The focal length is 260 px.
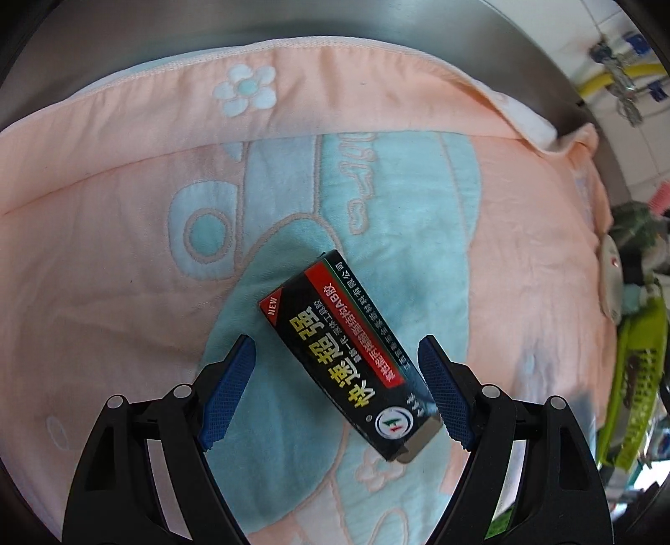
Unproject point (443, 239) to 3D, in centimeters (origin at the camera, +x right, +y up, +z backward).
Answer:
(7.1, 2.1, -16.1)

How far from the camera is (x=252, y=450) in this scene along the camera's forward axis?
0.104 m

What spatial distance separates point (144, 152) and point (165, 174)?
0.83 inches

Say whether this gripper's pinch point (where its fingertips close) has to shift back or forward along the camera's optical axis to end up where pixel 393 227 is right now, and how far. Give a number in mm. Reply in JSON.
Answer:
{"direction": "forward", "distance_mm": 19}

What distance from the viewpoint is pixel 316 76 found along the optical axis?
12.6cm

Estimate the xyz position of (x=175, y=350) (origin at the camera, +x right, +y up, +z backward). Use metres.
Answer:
(-0.077, -0.038, -0.101)

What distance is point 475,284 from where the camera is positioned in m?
0.165

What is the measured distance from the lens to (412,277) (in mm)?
148

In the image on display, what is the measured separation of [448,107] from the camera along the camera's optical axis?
173 mm

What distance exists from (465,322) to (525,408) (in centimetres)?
9.8

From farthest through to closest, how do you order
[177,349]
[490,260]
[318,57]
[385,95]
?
[490,260], [385,95], [318,57], [177,349]

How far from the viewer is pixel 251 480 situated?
0.099 m

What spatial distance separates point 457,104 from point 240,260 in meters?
0.214

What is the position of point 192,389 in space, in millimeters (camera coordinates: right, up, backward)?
(-48, -40, -70)

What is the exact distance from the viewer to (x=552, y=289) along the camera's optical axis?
0.205 metres

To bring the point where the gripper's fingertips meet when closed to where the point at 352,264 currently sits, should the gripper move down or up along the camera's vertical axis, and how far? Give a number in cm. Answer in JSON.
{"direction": "up", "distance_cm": 3.8}

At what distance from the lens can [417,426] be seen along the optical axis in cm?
11.3

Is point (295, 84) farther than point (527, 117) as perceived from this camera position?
No

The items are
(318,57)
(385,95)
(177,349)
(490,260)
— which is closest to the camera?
(177,349)

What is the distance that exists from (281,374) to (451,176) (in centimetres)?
17.8

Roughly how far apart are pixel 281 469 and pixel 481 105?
321 millimetres

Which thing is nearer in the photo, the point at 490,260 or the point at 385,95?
the point at 385,95

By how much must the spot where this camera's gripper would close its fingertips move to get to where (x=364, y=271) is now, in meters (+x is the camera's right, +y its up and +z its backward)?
(0.015, 0.034, -0.008)

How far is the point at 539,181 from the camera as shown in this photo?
232 millimetres

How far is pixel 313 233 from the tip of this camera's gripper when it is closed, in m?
0.056

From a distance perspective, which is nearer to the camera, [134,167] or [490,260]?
[134,167]

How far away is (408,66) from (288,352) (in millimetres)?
214
